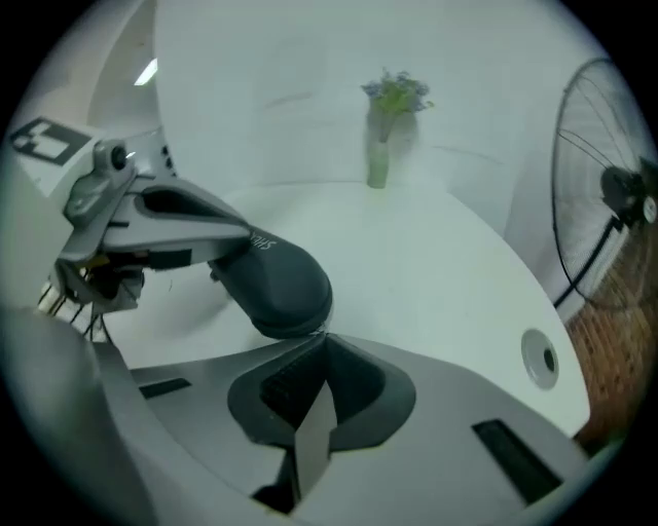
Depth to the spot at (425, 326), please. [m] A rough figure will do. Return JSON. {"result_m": 0.12}
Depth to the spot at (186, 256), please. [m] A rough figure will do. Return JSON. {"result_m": 0.08}
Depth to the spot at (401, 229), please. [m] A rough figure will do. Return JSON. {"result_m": 0.24}
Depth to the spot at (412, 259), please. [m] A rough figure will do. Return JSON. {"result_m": 0.19}
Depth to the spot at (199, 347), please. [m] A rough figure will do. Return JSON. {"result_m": 0.11}
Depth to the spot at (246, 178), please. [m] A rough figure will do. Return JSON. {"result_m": 0.54}
